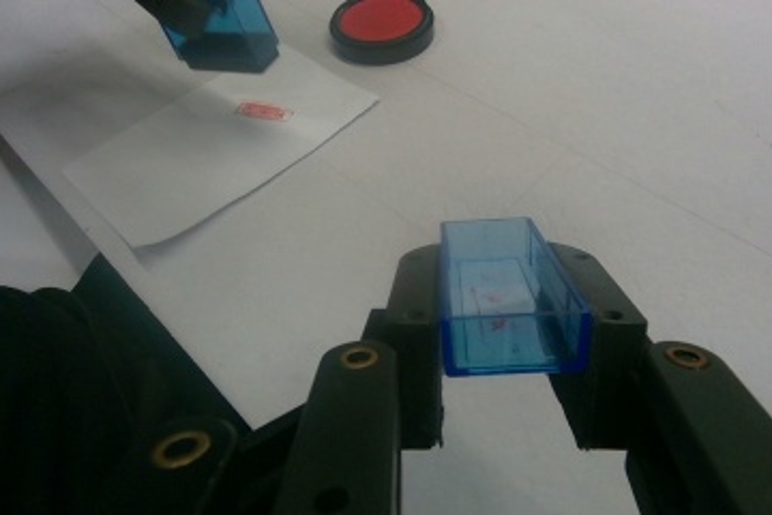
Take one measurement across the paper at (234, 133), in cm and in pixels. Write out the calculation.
Real size ≈ 15.0 cm
Edges: (101, 213), (333, 75)
Size in the image = √((333 − 101)² + (213 − 75)²) = 270 px
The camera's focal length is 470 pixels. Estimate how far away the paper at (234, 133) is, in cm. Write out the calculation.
Depth = focal length × real size ÷ size in the image = 470 × 15.0 ÷ 270 = 26.1 cm
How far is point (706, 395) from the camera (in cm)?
6.3
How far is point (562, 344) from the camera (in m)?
0.077
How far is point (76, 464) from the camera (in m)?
0.198
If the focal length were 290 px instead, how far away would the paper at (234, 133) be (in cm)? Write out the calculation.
Depth = focal length × real size ÷ size in the image = 290 × 15.0 ÷ 270 = 16.1 cm
